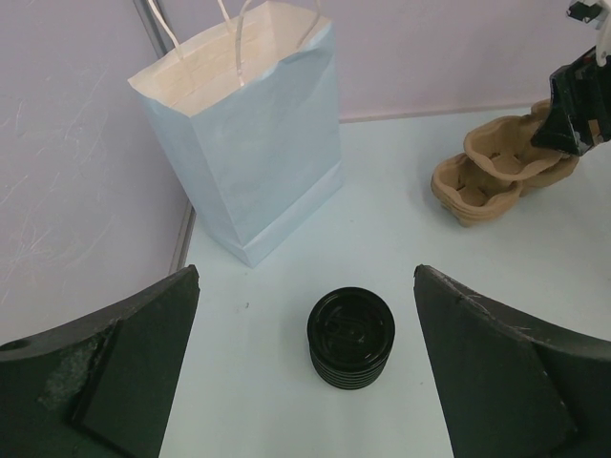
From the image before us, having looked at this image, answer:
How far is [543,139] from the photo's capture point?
464mm

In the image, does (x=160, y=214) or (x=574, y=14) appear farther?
(x=160, y=214)

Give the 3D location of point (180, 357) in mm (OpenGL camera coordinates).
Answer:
(-45, -44, -131)

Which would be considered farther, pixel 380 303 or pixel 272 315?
pixel 272 315

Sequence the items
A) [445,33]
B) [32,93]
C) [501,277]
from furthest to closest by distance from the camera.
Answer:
[445,33], [501,277], [32,93]

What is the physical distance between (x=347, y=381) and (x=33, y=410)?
36.2 centimetres

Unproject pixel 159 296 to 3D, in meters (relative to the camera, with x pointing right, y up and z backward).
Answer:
(-0.045, -0.019, -0.112)

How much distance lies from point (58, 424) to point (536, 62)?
805 mm

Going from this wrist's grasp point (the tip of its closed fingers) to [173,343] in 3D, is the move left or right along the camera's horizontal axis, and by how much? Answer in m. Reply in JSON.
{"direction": "left", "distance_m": 0.043}

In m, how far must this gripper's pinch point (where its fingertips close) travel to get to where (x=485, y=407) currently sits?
0.078

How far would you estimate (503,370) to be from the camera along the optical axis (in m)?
0.082

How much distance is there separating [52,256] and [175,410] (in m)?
0.220

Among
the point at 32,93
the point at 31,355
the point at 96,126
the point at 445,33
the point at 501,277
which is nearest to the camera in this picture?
the point at 31,355

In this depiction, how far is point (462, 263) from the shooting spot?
50.9cm

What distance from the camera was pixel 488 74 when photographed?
0.668m

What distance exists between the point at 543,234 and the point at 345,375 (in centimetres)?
35.9

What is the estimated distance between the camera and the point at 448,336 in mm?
114

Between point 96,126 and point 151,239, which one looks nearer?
point 96,126

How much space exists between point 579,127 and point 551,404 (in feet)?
1.481

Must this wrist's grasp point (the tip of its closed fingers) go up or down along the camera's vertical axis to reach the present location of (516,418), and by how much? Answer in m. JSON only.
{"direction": "down", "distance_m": 0.021}

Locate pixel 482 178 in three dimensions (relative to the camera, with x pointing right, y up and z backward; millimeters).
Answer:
(254, 78, -543)

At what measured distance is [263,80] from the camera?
0.364 meters

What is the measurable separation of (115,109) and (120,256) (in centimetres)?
19.4

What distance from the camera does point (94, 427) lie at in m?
0.078

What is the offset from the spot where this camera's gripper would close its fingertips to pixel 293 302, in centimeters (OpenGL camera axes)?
(-1.9, -7.8, -35.2)

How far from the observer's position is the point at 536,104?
498 mm

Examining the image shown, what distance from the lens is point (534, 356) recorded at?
0.071 m
